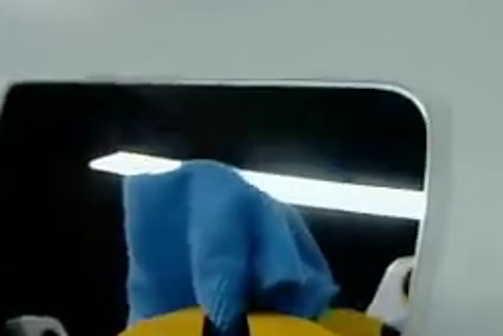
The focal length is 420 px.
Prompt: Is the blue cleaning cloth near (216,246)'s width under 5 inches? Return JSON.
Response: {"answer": true}

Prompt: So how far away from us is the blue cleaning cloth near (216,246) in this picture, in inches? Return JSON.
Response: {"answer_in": 4.3}

